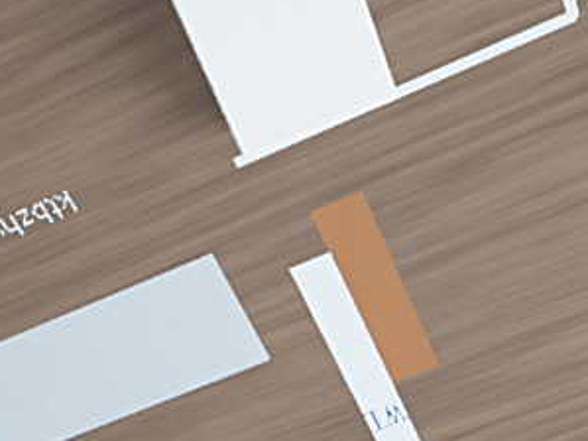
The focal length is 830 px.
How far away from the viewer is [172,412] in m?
0.340

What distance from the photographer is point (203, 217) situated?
30.8cm

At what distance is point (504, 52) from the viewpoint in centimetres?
28.4

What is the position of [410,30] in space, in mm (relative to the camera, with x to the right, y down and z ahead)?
(39, -62, 282)

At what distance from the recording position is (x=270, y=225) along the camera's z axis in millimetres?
309

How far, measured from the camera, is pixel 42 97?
29.3cm

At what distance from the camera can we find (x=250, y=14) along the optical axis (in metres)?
0.254

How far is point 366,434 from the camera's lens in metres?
0.343

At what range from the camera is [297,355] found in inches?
12.96

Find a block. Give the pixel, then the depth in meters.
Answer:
(274, 10), 0.254 meters
